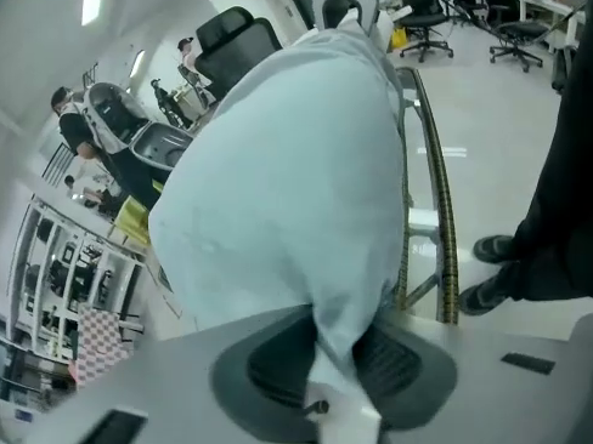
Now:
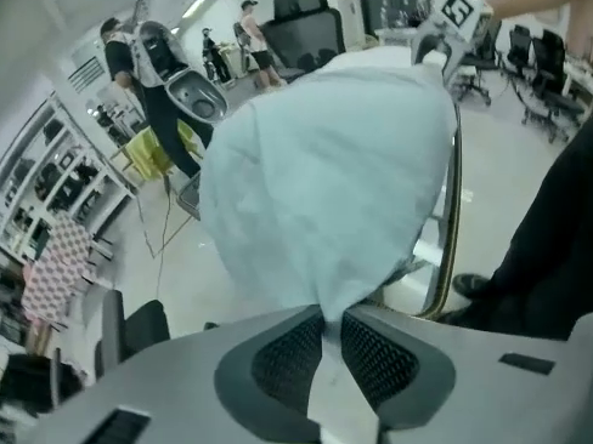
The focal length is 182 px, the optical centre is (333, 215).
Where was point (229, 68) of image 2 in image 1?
[188, 112]
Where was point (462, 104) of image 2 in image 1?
[422, 64]
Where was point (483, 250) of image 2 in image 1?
[494, 209]
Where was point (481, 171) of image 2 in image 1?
[465, 125]
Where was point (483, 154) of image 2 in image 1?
[461, 107]
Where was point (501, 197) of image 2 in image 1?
[494, 145]
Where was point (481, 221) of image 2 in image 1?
[483, 178]
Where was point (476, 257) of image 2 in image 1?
[490, 219]
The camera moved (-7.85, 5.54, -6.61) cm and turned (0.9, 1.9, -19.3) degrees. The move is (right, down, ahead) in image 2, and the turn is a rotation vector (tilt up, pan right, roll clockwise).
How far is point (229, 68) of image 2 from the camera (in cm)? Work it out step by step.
In image 1: (188, 112)
Lens distortion: too large to triangulate
Estimated depth: about 350.5 cm
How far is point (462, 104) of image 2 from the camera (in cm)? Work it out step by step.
In image 1: (422, 64)
Lens distortion: too large to triangulate
Estimated depth: about 171.6 cm
